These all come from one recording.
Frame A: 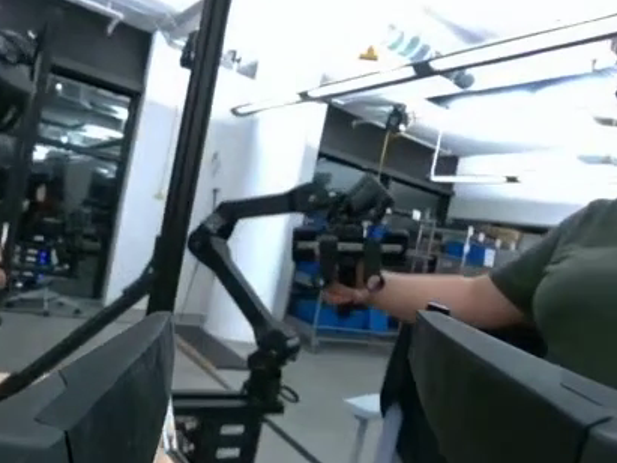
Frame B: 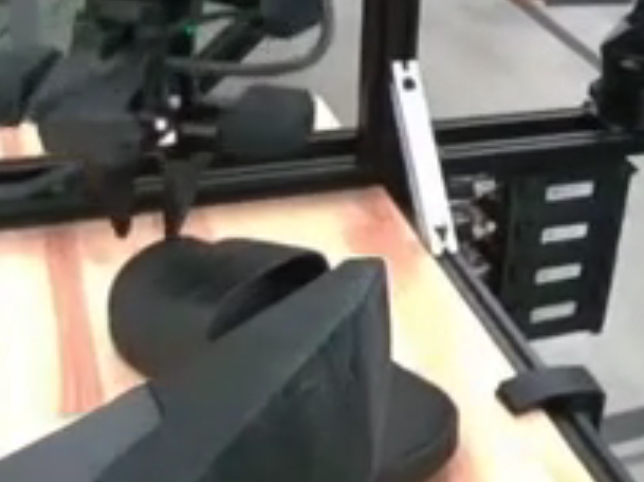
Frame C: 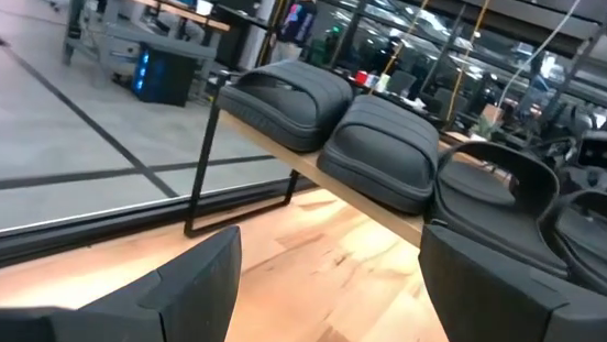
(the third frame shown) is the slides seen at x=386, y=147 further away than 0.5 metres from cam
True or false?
false
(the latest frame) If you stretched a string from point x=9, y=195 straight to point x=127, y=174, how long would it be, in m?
around 0.63 metres
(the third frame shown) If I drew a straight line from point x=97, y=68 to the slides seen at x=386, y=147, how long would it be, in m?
around 3.95 metres
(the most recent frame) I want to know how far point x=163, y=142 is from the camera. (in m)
around 2.78 metres
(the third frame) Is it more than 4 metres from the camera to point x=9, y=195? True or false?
false
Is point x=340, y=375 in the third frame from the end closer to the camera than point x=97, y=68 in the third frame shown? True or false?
false
